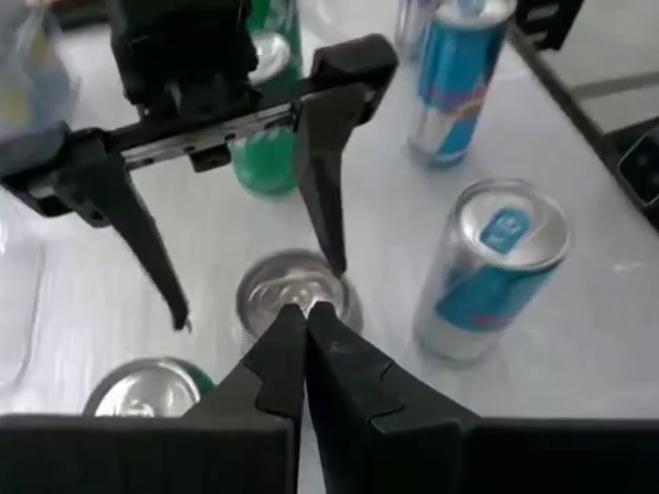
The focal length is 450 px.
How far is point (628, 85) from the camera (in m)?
1.318
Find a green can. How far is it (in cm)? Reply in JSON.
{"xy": [265, 151], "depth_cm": 34.9}
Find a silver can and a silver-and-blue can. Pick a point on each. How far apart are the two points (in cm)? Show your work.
Silver can: pixel (503, 247), depth ≈ 19.3 cm
Silver-and-blue can: pixel (470, 22), depth ≈ 28.4 cm
Offset across the image ≈ 14.9 cm
Depth offset = 28.4 − 19.3 = 9.1 cm
Straight-line distance = √(offset across the image² + depth offset²) = √(14.9² + 9.1²) = 17.5 cm
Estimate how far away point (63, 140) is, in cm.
17.5
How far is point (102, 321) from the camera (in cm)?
35.2
